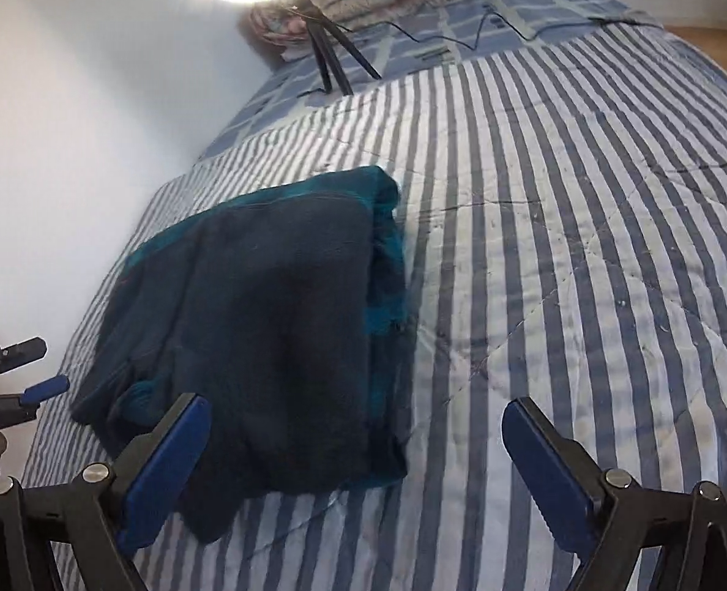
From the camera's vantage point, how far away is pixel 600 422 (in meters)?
0.147

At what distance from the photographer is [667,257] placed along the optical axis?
6.69 inches

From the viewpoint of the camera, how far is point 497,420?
0.174 meters

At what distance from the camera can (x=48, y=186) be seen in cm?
46.0

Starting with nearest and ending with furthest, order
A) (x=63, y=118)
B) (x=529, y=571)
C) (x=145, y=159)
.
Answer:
1. (x=529, y=571)
2. (x=63, y=118)
3. (x=145, y=159)

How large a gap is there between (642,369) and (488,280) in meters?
0.110

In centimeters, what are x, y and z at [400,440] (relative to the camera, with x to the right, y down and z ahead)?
(2.0, 7.8, 19.2)

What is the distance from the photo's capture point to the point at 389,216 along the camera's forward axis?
0.278 m

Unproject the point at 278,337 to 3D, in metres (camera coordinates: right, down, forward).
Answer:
(-0.044, 0.022, 0.194)

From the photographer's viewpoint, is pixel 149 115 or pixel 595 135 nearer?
pixel 595 135

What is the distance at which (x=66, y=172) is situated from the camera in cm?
49.3

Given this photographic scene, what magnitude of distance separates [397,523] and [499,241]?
183 millimetres

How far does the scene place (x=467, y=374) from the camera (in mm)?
197

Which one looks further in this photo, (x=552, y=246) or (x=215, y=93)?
(x=215, y=93)

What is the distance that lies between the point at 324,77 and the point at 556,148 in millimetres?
497

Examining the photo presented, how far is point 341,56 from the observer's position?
0.778 metres

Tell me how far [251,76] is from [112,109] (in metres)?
0.533

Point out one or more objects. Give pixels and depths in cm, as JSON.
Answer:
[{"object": "blue-and-white striped quilted bedcover", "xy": [595, 262], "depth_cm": 19.6}]
